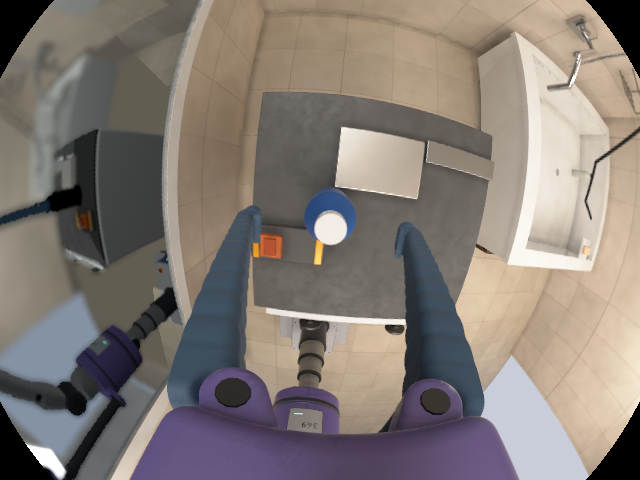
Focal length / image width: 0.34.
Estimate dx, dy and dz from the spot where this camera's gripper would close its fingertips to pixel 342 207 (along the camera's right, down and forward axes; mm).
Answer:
(20, -32, 13)

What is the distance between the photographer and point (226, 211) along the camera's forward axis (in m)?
1.211

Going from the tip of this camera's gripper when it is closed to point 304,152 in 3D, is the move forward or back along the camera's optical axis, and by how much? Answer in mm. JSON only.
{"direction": "forward", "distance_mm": 152}

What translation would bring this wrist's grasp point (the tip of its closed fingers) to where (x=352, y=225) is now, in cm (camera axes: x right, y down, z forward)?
(3.8, -0.7, 3.2)

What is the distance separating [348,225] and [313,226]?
0.053 metres

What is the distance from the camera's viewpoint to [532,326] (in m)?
1.523

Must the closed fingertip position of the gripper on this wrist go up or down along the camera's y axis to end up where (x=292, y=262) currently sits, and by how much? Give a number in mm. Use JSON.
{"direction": "down", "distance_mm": 69}

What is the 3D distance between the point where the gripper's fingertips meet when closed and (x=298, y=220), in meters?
0.211

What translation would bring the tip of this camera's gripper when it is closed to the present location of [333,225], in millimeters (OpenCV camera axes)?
(4, -3, -26)

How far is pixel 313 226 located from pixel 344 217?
0.048 metres

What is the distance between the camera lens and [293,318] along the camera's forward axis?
4.385 feet

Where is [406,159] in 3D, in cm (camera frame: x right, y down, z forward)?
(19.4, -18.0, 43.5)

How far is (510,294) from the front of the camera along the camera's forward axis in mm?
1508

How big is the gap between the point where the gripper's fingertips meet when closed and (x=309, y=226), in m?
0.044

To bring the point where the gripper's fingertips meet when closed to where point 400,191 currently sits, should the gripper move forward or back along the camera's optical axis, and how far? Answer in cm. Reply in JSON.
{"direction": "forward", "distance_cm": 15.4}

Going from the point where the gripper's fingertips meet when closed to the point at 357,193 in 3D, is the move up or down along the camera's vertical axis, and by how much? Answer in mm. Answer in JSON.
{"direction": "up", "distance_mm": 90}

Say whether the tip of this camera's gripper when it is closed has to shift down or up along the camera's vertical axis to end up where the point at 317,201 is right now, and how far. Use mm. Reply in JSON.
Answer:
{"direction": "up", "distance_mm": 43}

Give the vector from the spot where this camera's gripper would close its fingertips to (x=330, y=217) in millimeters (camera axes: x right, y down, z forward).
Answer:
(0, -13, -29)

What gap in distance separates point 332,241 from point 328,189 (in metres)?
0.145

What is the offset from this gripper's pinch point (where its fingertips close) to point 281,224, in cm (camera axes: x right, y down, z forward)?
(-10.5, -2.1, 20.3)
